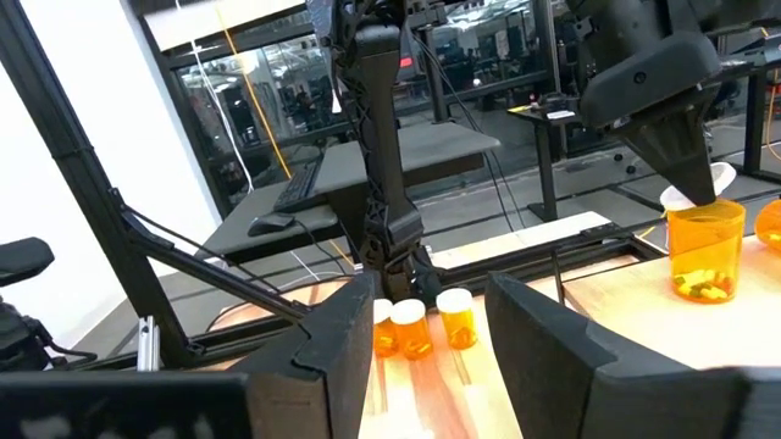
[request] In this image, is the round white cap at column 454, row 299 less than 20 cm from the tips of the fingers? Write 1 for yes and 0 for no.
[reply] 0
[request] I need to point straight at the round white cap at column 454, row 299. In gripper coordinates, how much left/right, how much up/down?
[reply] 6.1 cm to the right, 21.8 cm down
